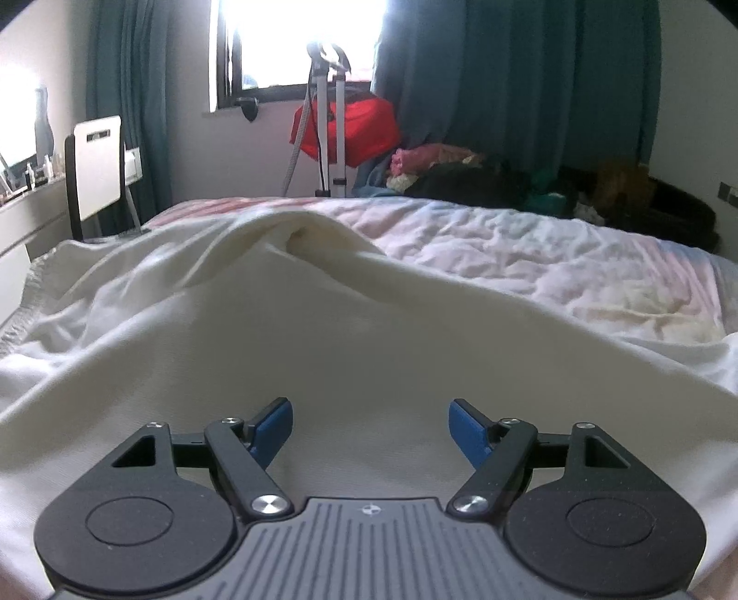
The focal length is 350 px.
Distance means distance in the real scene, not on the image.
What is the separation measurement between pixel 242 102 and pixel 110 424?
165.9 centimetres

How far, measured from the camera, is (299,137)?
105.1cm

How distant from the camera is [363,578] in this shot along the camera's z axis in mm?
42

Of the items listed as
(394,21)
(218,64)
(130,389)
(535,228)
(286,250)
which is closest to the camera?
(130,389)

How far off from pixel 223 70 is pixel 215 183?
2.017 ft

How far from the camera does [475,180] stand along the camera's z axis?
101.1 centimetres

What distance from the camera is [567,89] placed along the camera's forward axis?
3.868 ft

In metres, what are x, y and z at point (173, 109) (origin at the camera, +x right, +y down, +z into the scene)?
(-1.011, -1.046, 1.292)

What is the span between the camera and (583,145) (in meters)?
1.344

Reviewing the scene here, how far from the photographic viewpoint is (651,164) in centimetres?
134.4

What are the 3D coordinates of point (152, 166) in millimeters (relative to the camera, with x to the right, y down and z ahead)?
(-1122, -767, 1373)

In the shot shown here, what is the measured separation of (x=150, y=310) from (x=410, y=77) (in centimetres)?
145.3

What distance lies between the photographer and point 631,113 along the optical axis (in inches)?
47.72

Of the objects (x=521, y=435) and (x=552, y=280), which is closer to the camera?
(x=521, y=435)

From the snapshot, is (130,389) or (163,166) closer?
(130,389)

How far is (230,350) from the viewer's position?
194 millimetres

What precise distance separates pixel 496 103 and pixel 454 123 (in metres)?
0.225

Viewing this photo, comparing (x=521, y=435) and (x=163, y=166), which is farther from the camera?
(x=163, y=166)

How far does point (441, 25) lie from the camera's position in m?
1.060

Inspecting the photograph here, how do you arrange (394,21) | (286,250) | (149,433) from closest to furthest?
(149,433) < (286,250) < (394,21)

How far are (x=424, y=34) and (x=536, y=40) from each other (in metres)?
0.532

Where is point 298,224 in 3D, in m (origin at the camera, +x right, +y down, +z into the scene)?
(-0.052, -0.065, 0.231)

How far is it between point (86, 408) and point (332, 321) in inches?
6.74
